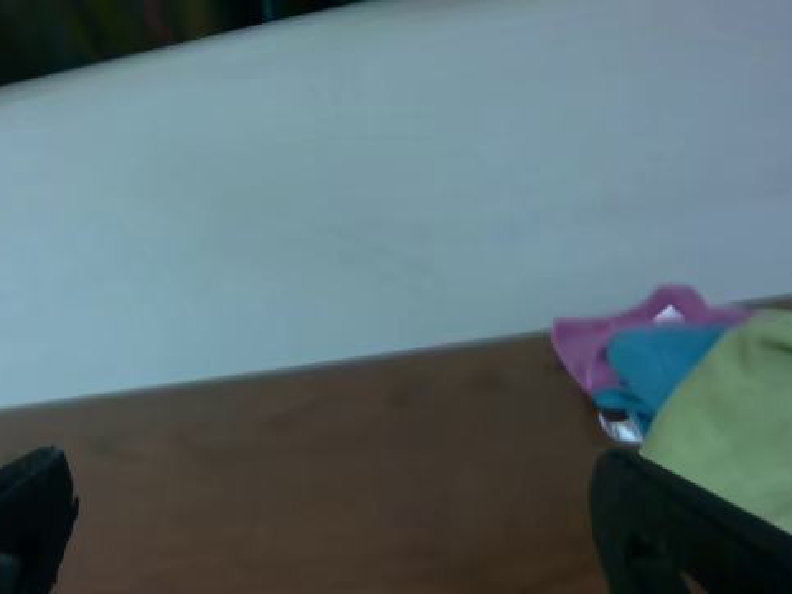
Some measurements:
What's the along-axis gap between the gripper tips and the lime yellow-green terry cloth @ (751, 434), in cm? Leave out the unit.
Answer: 23.8
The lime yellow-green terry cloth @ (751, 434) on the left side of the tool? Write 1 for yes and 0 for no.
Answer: 0
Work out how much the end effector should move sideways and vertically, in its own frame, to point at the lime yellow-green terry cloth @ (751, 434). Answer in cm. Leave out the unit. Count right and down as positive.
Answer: (30.9, 18.1)
